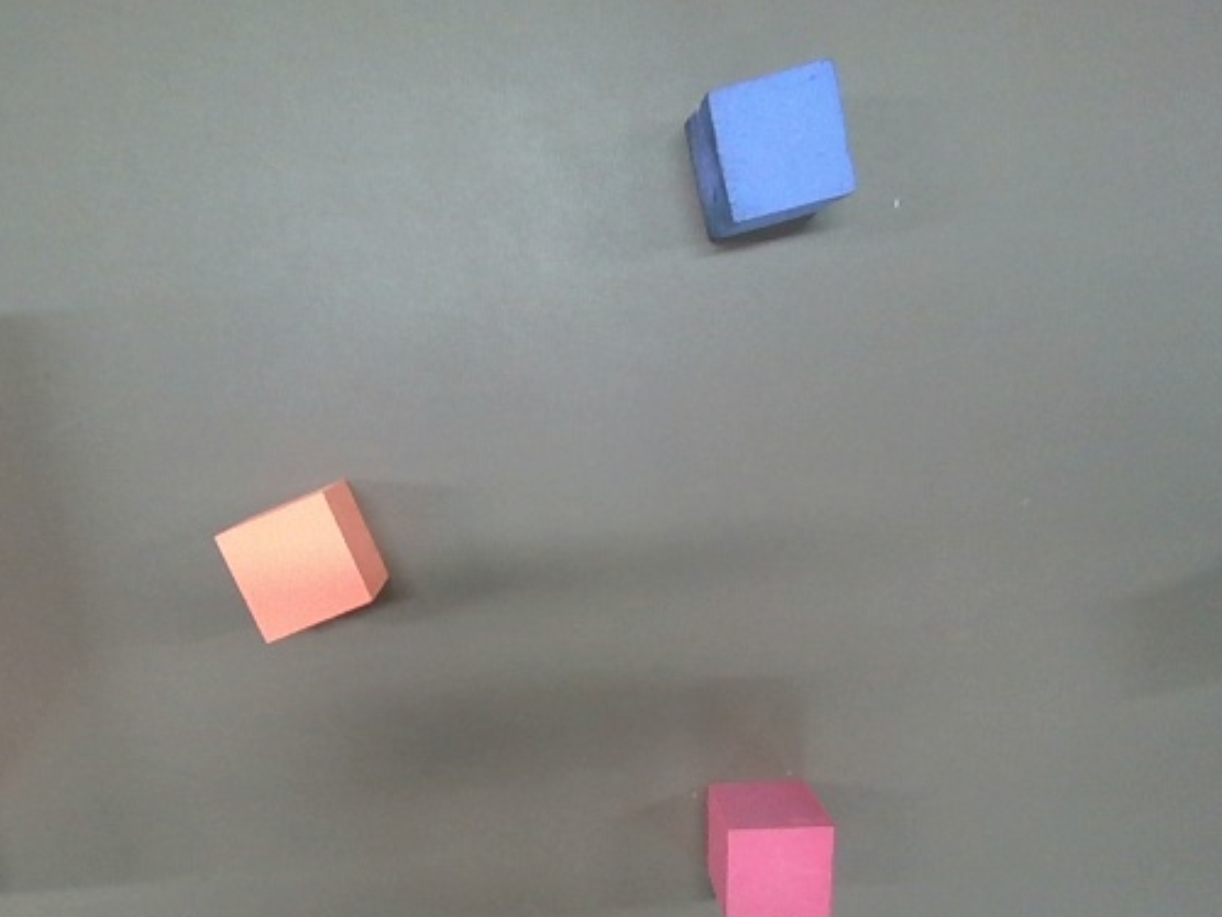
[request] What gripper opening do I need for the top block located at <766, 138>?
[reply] 0.071 m
